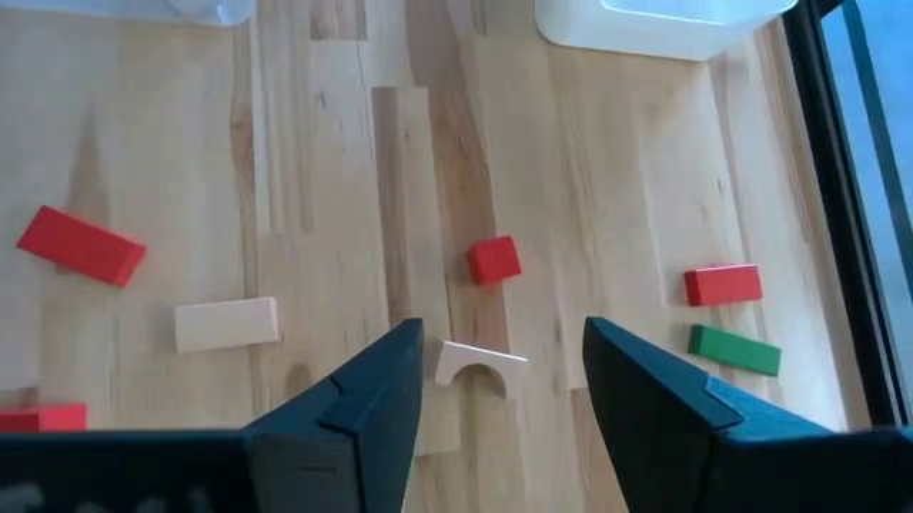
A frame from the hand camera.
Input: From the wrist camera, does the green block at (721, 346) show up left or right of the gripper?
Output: right
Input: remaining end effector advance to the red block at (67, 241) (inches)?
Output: 7.1 in
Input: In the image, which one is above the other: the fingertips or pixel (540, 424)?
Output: the fingertips
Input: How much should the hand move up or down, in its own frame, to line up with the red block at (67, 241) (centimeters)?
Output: down by 3.7 cm
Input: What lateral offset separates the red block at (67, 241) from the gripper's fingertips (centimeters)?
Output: left by 26.4 cm
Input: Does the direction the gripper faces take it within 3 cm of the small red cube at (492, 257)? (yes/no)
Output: no
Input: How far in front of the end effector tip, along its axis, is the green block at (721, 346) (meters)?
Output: 0.228 m
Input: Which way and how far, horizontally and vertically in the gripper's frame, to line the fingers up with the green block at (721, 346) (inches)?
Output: right by 7.7 in, down by 5.7 in
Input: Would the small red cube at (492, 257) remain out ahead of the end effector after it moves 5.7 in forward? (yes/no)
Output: yes
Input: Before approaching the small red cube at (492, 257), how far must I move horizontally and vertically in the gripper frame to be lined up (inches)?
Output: right by 0.3 in, down by 2.4 in
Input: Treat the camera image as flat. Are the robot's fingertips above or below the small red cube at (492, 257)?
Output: below
